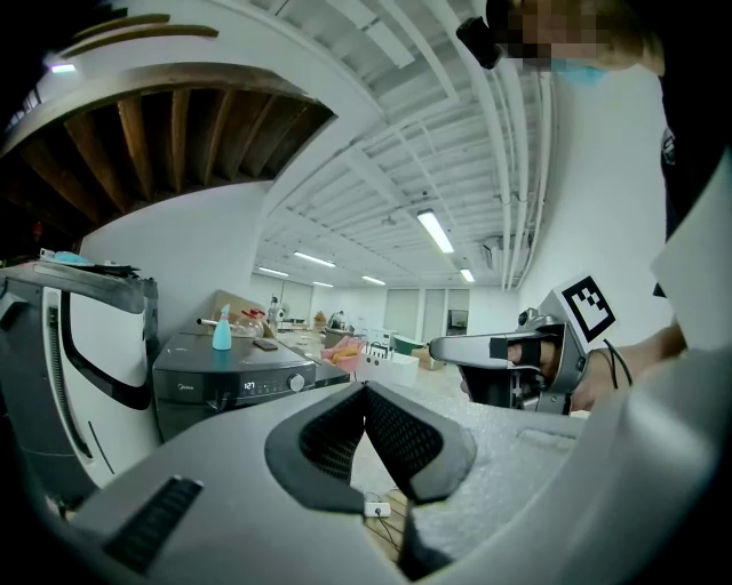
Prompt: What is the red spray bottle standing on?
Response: The spray bottle is light blue rather than red, and it stands on top of a dark grey appliance.

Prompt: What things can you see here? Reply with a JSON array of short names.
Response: ["gripper jaws", "front-loading appliance", "spray bottle", "black and white machine", "wooden stairs", "ceiling lights", "ceiling pipes", "person", "hand-held gripper with a square marker"]

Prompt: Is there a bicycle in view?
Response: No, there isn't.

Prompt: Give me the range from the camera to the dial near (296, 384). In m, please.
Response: Approximately 0.61 meters

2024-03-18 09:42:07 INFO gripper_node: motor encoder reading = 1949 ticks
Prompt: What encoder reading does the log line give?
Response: 1949 ticks

